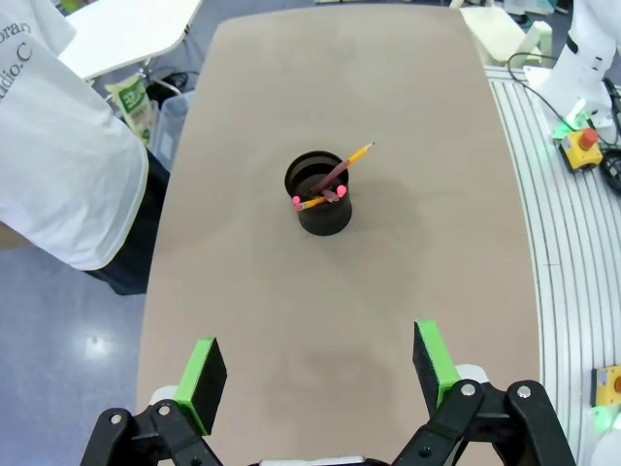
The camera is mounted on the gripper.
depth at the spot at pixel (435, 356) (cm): 11
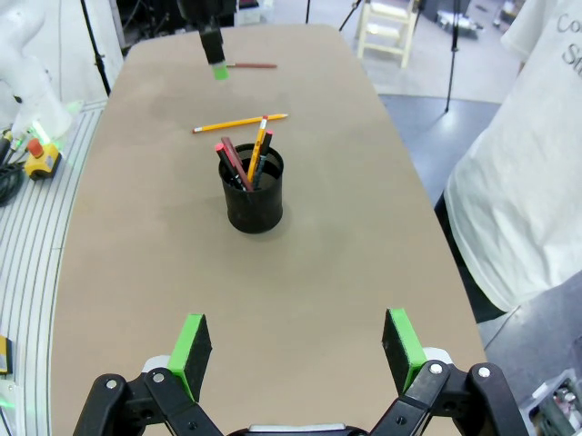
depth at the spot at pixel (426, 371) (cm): 9
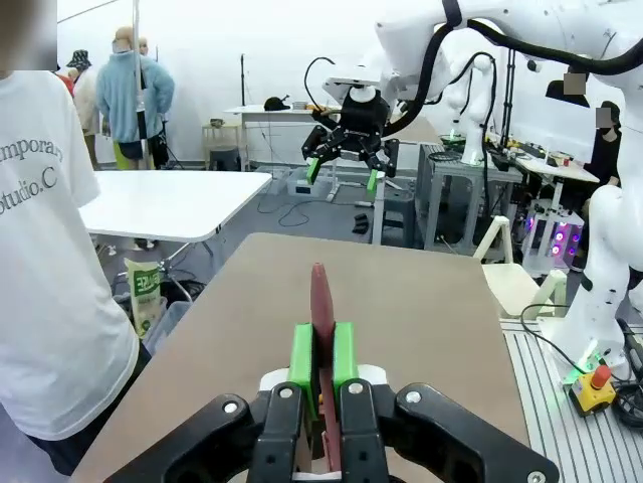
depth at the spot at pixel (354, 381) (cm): 11
